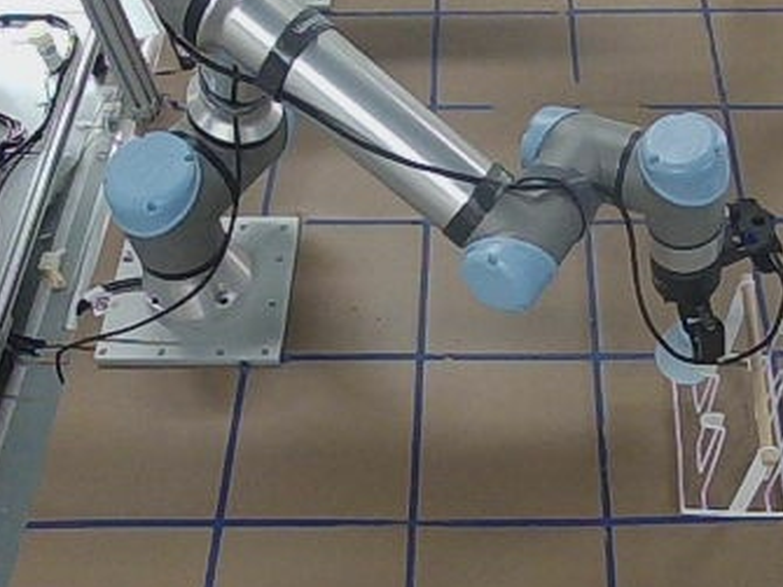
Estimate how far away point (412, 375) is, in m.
1.16
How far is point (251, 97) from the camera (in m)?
1.00
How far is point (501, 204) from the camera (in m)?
0.74
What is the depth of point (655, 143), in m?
0.75
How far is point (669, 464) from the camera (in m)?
1.10
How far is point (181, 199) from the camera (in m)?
1.02
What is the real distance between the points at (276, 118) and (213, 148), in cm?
8.7
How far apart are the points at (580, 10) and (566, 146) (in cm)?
87.9
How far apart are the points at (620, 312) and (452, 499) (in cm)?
36.2
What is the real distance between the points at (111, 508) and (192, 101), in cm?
51.0
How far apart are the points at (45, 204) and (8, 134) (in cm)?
26.0
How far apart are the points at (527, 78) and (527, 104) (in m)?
0.06
